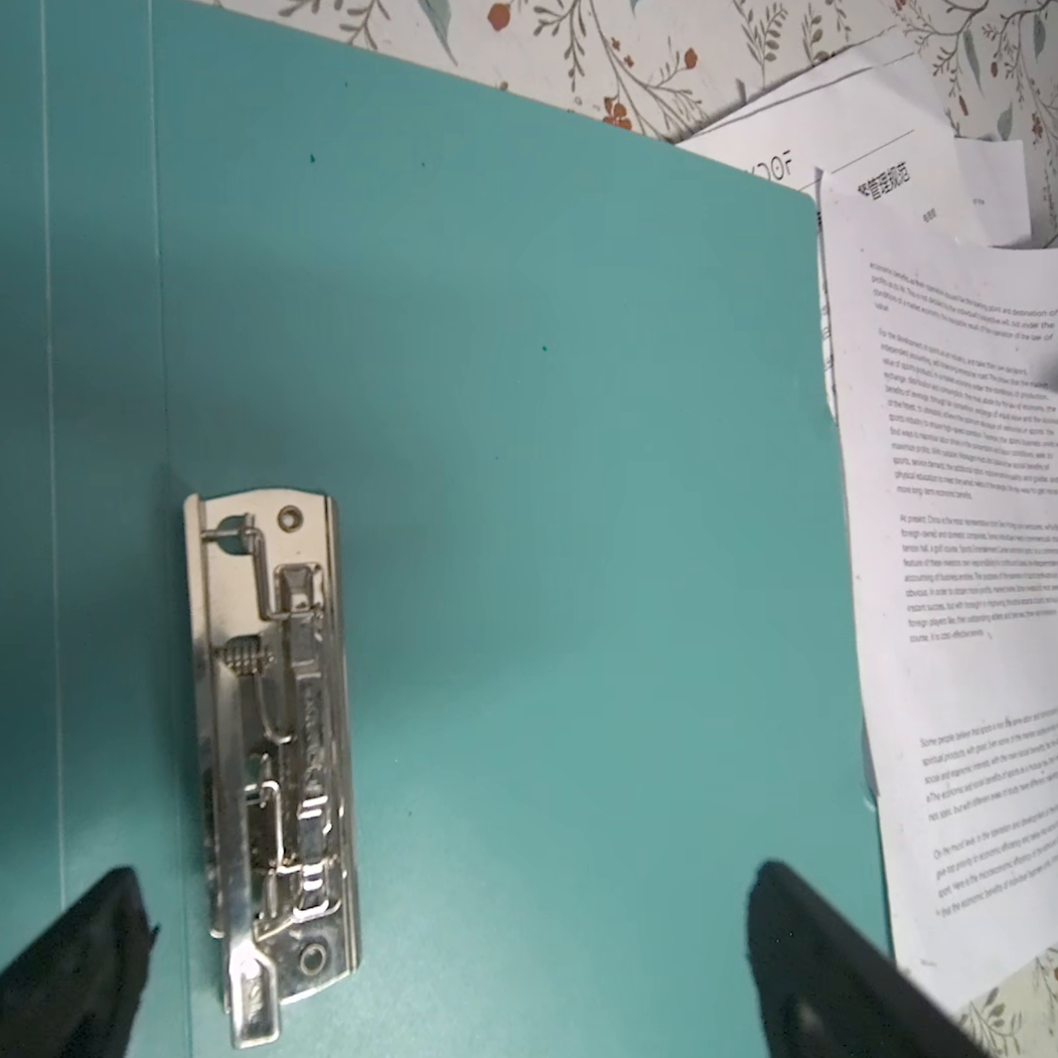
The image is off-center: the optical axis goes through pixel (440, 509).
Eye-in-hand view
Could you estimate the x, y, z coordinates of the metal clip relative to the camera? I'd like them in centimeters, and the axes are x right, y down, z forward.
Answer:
(-3.8, 1.9, 14.4)
